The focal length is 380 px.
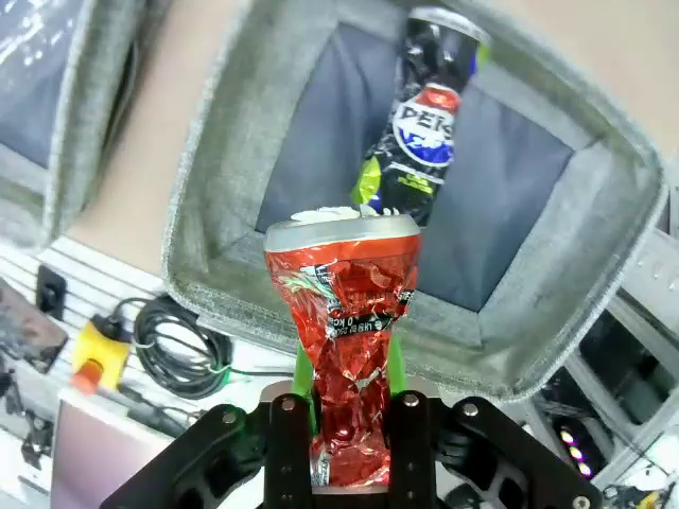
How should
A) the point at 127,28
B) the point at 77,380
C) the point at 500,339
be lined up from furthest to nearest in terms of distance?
the point at 77,380 → the point at 500,339 → the point at 127,28

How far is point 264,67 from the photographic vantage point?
0.221 metres

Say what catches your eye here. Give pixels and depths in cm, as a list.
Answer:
- red can (345, 319): 10.8 cm

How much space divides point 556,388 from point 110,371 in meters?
1.535

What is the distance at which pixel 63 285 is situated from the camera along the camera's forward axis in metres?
0.455

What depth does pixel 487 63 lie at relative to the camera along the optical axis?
22.6cm

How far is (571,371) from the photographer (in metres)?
1.224

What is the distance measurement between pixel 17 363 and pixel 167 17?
2.200 feet

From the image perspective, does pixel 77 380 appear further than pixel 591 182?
Yes

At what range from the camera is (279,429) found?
0.092 m

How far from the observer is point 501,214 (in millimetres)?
280

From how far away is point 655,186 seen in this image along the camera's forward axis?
19.8 cm

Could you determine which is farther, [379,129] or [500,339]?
[500,339]

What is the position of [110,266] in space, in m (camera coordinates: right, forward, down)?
(-0.305, 0.448, 0.005)

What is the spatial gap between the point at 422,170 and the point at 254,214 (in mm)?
126

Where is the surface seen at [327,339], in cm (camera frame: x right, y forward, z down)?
(-0.4, 11.0, 2.2)

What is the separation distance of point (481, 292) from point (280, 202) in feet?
0.590

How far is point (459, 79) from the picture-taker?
188mm
